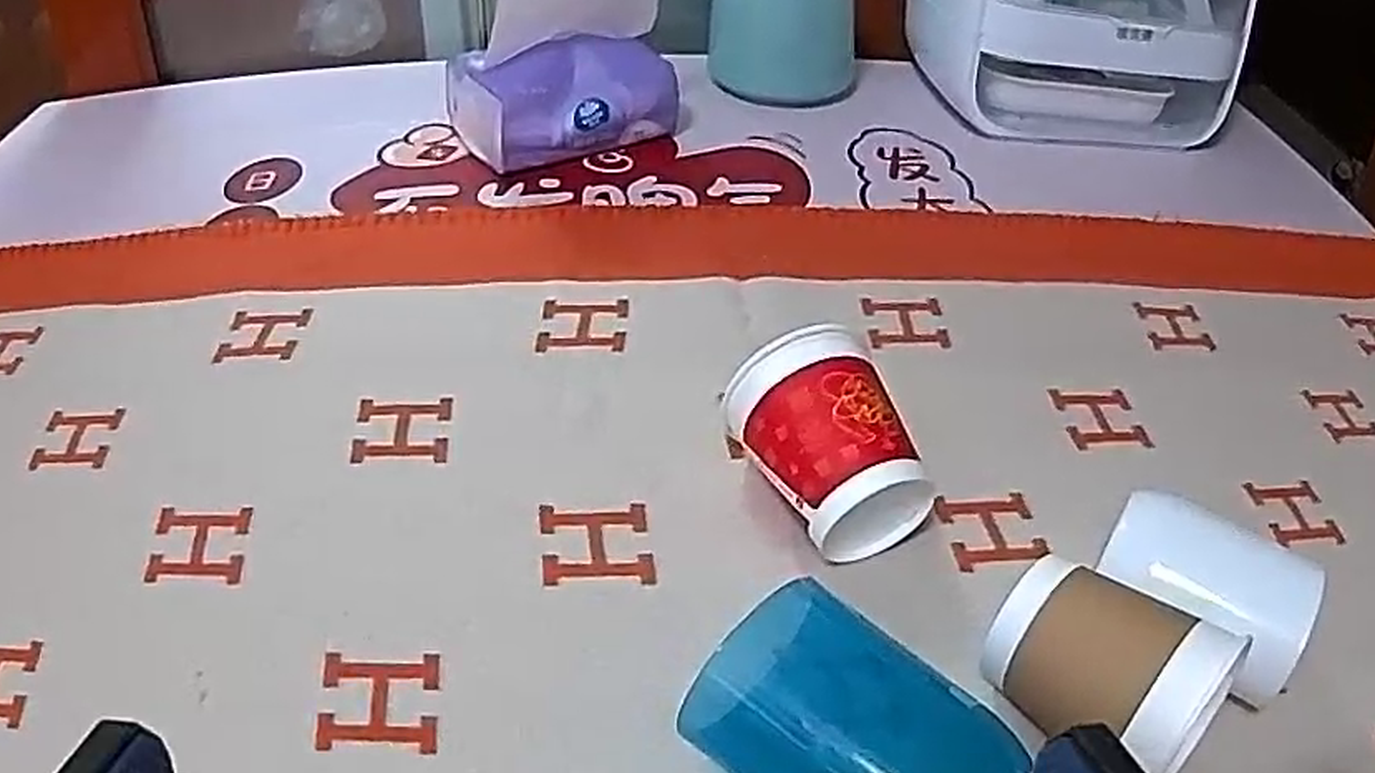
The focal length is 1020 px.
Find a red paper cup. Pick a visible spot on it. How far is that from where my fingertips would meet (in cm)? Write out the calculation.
Where the fingertips would meet: pixel (588, 713), depth ≈ 13.1 cm
Red paper cup: pixel (828, 440), depth ≈ 38.5 cm
Ahead = object depth − fingertip depth = 38.5 − 13.1 = 25.4 cm
Right of the fingertips ≈ 9.1 cm
Down from the fingertips ≈ -3.7 cm
Distance = √(ahead² + right² + down²) = √(25.4² + 9.1² + (-3.7)²) = 27.2 cm
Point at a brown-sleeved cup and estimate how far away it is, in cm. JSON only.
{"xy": [1110, 664], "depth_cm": 30.3}
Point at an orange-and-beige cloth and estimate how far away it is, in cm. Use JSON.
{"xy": [264, 581], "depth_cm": 40.5}
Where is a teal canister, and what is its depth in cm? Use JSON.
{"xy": [782, 4], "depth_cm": 66.9}
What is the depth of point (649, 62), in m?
0.653
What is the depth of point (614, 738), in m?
0.353
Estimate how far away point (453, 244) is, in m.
0.588
